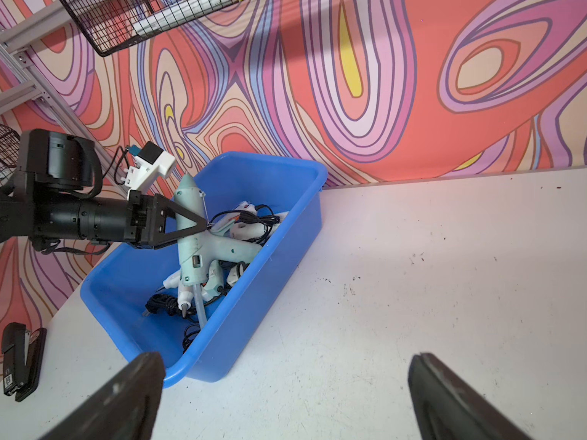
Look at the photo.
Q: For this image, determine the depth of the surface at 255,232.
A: ~53.7 cm
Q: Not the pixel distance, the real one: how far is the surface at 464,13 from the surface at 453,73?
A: ~7.8 cm
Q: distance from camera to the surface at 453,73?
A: ~44.0 cm
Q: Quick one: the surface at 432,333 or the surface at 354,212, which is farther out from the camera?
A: The surface at 354,212
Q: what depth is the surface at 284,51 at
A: ~49.0 cm
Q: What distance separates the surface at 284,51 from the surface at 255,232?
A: ~33.4 cm
